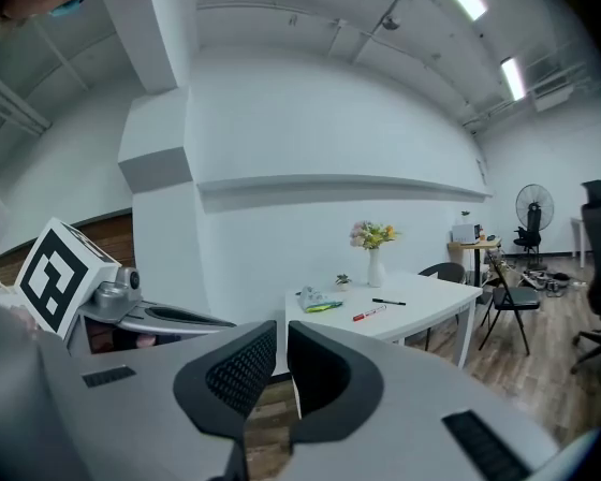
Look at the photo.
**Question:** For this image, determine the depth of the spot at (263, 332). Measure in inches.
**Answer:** 3.6

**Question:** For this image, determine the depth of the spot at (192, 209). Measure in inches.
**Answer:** 29.5

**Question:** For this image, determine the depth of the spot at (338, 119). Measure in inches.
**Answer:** 44.7

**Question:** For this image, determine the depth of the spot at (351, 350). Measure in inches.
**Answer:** 2.6

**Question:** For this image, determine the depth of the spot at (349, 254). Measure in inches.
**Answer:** 49.4

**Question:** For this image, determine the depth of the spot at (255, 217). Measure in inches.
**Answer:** 41.0

